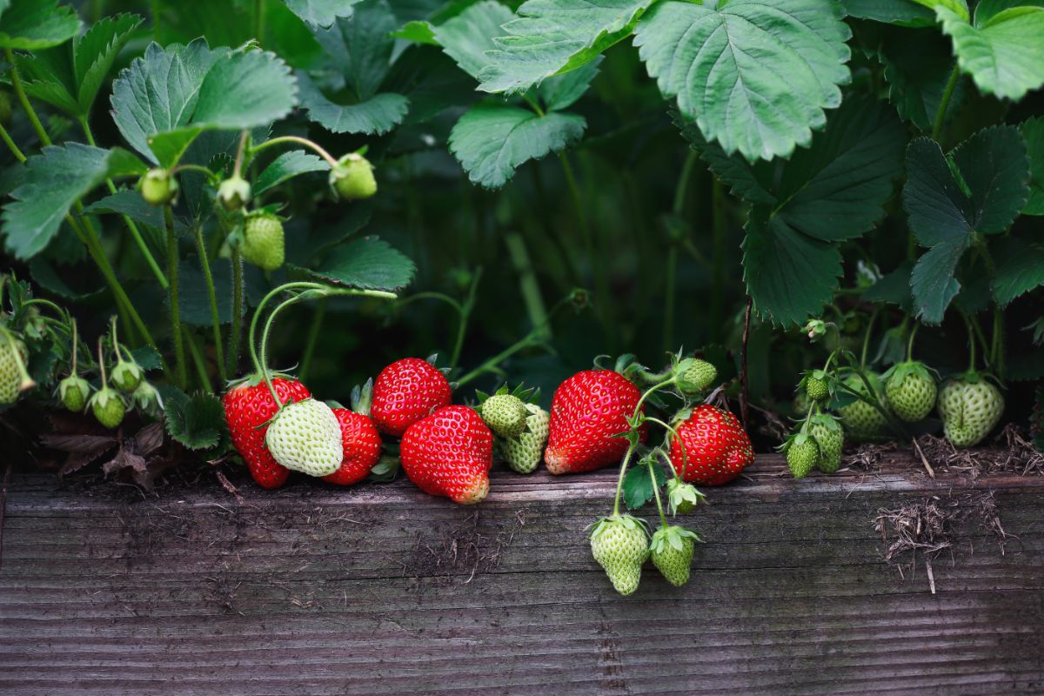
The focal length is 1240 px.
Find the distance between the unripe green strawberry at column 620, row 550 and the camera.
0.459 m

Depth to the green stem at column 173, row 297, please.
0.481 m

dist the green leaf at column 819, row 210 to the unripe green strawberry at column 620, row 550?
0.170 m

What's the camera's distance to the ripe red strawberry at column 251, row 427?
0.475 m

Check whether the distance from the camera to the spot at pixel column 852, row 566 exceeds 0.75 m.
No

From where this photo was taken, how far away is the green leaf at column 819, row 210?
0.518 m

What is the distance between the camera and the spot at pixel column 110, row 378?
0.471 m

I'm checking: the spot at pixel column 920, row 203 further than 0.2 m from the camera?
Yes

